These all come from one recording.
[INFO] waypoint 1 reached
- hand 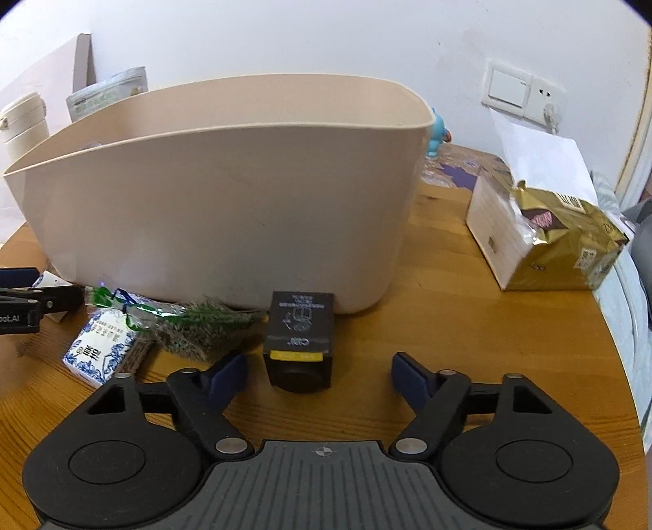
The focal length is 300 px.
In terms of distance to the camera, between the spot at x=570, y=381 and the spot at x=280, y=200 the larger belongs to the spot at x=570, y=381.
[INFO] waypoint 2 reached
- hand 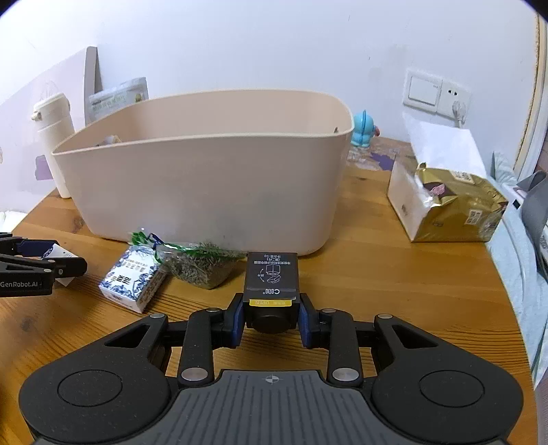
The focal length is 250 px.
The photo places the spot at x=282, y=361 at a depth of 16.2 cm.
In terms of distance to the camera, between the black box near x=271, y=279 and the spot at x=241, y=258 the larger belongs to the spot at x=241, y=258.
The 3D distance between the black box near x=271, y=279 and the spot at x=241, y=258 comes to 9.6 cm.
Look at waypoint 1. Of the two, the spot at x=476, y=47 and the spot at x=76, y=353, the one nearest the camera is the spot at x=76, y=353.
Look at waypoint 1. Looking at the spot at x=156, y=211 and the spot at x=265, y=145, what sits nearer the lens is the spot at x=265, y=145.
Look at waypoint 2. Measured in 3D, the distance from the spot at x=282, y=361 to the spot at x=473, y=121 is 66.2 cm.
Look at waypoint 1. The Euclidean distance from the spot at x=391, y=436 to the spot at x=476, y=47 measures 54.9 cm.
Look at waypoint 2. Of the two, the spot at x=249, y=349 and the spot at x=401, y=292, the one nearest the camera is the spot at x=249, y=349.
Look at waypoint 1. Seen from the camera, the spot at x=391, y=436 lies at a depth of 13.7 cm.
